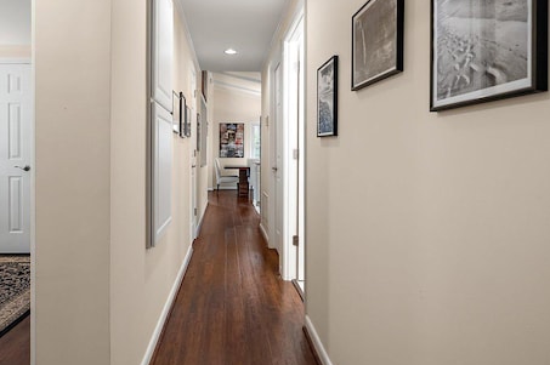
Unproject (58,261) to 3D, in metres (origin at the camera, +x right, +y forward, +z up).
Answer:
(-0.78, 1.26, -0.29)

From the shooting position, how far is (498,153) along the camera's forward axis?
2.58ft

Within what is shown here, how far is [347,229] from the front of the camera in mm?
1693

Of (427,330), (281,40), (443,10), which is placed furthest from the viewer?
(281,40)

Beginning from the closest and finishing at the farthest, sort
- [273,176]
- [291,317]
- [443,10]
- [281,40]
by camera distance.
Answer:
[443,10]
[291,317]
[281,40]
[273,176]

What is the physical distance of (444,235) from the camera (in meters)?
0.98

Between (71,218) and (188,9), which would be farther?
(188,9)

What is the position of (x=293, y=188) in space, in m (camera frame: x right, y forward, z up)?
(0.15, 3.45, -0.05)

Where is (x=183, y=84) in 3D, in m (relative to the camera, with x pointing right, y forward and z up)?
(-0.85, 3.24, 0.91)

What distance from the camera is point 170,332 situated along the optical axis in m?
2.32

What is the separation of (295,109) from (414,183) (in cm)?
243

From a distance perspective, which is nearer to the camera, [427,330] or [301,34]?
[427,330]

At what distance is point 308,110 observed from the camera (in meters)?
2.43

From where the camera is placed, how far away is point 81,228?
1.26m

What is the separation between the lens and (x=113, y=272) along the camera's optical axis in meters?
1.33

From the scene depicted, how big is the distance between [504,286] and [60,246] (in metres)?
1.31

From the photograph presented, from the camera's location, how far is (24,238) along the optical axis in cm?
388

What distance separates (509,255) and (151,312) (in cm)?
178

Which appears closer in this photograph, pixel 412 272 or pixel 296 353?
pixel 412 272

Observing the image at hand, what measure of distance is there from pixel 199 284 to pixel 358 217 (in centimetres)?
204

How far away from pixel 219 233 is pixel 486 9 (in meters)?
4.64

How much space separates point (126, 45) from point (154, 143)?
54 centimetres

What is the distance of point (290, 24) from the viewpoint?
9.52ft
